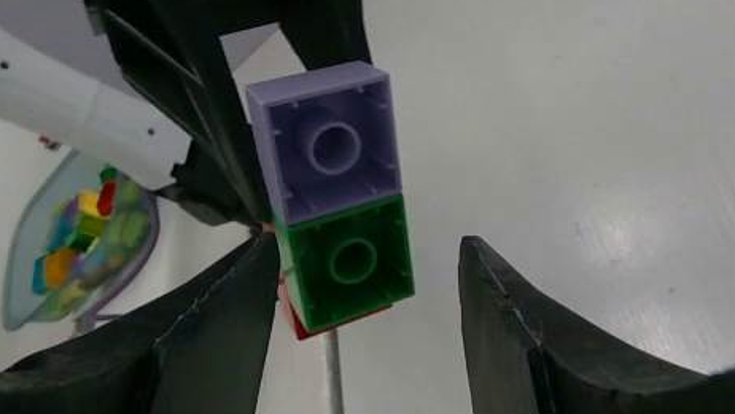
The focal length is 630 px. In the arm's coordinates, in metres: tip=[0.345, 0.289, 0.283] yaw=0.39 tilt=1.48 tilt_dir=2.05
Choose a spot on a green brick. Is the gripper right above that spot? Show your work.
Green brick: at (349, 255)
Spot straight below the gripper: (730, 412)
Offset right in the picture ~ -0.013 m
Offset up in the picture ~ 0.003 m
Picture right, in the arm's axes = (cos(yaw), sin(yaw)) = (cos(0.39), sin(0.39)) = (0.925, 0.380)
Picture up, in the arm's axes = (-sin(yaw), cos(yaw)) = (-0.380, 0.925)
Move = offset right * picture right + offset up * picture up = -0.013 * (0.925, 0.380) + 0.003 * (-0.380, 0.925) = (-0.013, -0.002) m
New position = tip + move = (0.345, 0.289) + (-0.013, -0.002) = (0.332, 0.287) m
Distance to move = sqrt((-0.013)**2 + (-0.002)**2) = 0.013 m
Lined up (within 0.02 m)? 0.013 < 0.02, so yes
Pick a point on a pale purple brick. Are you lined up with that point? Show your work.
Pale purple brick: at (330, 139)
Spot straight below the gripper: (730, 412)
Offset right in the picture ~ 0.002 m
Offset up in the picture ~ 0.022 m
Picture right, in the arm's axes = (cos(yaw), sin(yaw)) = (cos(0.39), sin(0.39)) = (0.925, 0.380)
Picture up, in the arm's axes = (-sin(yaw), cos(yaw)) = (-0.380, 0.925)
Move = offset right * picture right + offset up * picture up = 0.002 * (0.925, 0.380) + 0.022 * (-0.380, 0.925) = (-0.007, 0.021) m
New position = tip + move = (0.345, 0.289) + (-0.007, 0.021) = (0.338, 0.310) m
Distance to move = sqrt((-0.007)**2 + 0.021**2) = 0.022 m
Lined up (within 0.02 m)? 0.022 >= 0.02, so no
